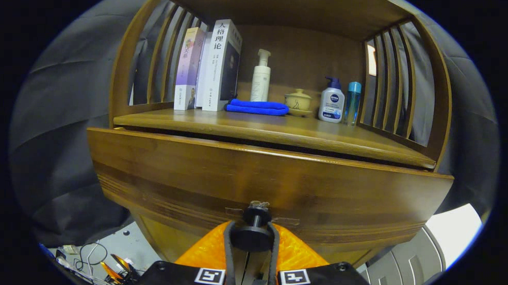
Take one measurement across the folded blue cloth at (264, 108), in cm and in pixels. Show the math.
True size ≈ 13.6 cm
Edges: (226, 105), (289, 110)
Size in the image = √((289 − 226)² + (110 − 105)²) = 63 px
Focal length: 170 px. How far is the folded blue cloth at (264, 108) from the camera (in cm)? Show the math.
Depth = focal length × true size / size in the image = 170 × 13.6 / 63 = 36.7 cm
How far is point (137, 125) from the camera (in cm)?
19.7
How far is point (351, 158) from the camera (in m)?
0.172
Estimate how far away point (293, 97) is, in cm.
39.3
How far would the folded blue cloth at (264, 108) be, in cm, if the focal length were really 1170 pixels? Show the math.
Depth = focal length × true size / size in the image = 1170 × 13.6 / 63 = 252.6 cm
